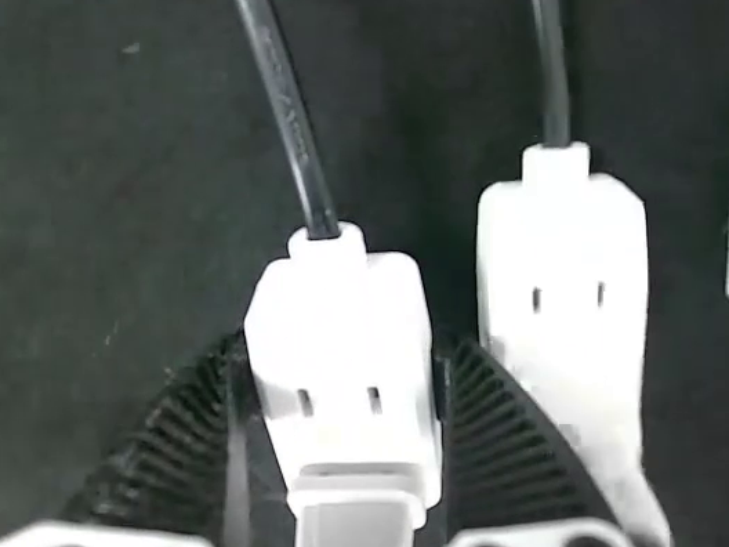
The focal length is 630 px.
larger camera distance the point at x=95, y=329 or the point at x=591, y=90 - the point at x=95, y=329
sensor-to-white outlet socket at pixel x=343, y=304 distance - 0.10 m
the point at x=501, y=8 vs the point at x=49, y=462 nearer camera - the point at x=501, y=8
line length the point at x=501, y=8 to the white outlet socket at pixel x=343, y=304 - 0.06 m
